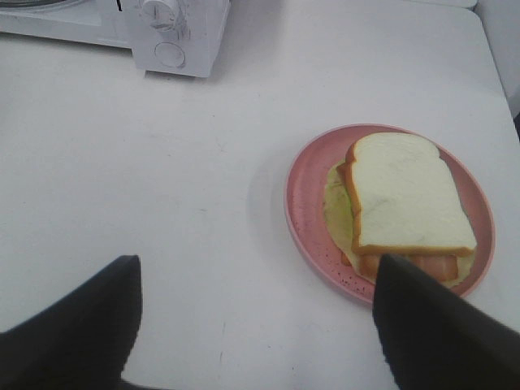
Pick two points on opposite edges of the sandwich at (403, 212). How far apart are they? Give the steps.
Physical size ~ 12.8 cm
Edge pixels: (333, 240), (457, 192)
Size in pixels = sqrt((457 - 333)**2 + (240 - 192)**2) = 133 px
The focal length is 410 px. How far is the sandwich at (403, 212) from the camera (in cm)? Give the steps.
Depth = focal length * physical size / size in pixels = 410 * 12.8 / 133 = 39.5 cm
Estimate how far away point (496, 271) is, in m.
0.410
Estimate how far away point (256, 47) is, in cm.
56.7
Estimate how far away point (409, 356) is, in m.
0.100
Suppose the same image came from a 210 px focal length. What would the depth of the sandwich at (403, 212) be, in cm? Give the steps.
Depth = focal length * physical size / size in pixels = 210 * 12.8 / 133 = 20.2 cm
